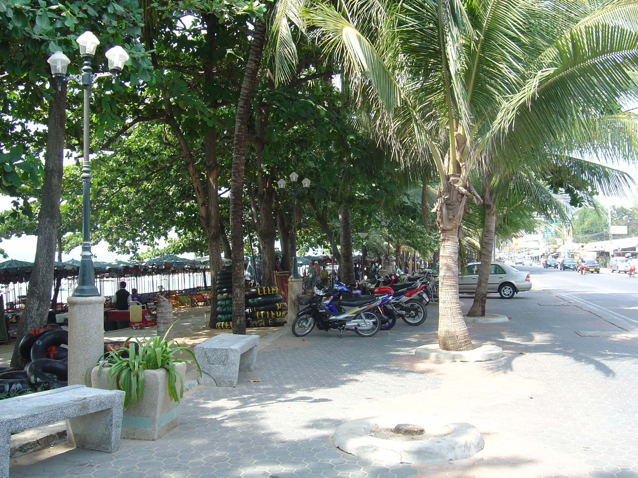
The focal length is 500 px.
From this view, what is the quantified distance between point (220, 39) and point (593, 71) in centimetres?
800

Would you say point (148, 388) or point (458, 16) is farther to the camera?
point (458, 16)

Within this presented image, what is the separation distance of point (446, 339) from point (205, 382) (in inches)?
172

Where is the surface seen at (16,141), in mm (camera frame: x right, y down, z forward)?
(-6364, -2042, 10617)

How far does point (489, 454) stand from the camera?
470 cm

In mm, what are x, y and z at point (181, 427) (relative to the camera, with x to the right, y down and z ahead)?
(-1533, 2103, 5621)

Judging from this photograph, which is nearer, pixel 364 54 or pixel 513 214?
pixel 364 54

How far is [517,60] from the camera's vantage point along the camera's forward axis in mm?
9078

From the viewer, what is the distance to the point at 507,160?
9.02 metres

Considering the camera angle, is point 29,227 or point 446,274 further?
point 29,227

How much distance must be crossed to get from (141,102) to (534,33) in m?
10.2

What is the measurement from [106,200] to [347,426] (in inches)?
776

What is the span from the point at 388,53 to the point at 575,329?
8487 mm

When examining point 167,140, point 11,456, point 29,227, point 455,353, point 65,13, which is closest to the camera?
point 11,456

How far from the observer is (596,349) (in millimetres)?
9922

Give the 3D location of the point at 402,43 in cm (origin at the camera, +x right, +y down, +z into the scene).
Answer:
(146, -342, 883)

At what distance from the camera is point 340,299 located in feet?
40.1

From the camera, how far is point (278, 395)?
6941mm

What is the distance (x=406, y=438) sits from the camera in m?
4.80

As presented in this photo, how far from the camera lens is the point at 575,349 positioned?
32.6 ft

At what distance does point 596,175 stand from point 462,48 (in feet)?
23.6

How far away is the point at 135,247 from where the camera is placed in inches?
1316

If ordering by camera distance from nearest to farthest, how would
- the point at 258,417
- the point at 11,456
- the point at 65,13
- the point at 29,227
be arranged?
the point at 11,456 → the point at 258,417 → the point at 65,13 → the point at 29,227
